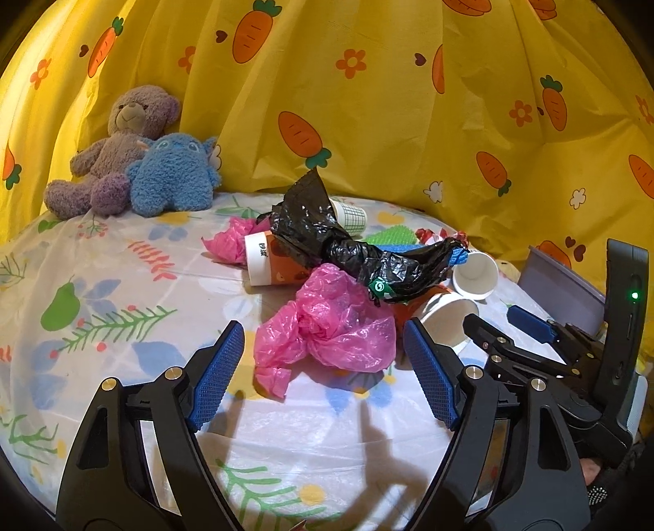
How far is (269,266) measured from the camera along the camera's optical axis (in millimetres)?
236

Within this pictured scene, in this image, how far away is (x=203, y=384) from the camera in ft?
0.234

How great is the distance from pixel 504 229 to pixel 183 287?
86.7cm

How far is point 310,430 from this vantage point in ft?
0.427

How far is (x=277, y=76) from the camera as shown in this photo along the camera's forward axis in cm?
38.1

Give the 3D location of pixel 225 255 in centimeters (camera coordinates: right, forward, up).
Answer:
(-11.6, 27.9, 0.5)

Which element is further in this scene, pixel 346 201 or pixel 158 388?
pixel 346 201

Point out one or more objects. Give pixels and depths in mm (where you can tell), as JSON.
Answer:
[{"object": "purple teddy bear", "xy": [119, 147]}, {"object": "desk", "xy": [123, 294], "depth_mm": 196}, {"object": "yellow carrot-print curtain", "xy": [368, 102], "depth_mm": 474}, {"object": "blue plush toy", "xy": [174, 180], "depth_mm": 380}]

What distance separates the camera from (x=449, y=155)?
21.38 inches

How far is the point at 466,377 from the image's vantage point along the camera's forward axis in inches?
2.67

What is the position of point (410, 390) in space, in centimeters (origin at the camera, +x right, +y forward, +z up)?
(6.8, 16.8, -10.2)

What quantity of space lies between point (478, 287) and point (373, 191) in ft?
1.197

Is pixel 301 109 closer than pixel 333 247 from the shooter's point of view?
No

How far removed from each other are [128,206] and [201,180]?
0.155m

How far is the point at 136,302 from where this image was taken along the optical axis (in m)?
0.193

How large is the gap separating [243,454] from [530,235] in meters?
0.872

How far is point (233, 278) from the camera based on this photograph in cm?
26.5

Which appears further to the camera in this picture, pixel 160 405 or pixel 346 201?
pixel 346 201
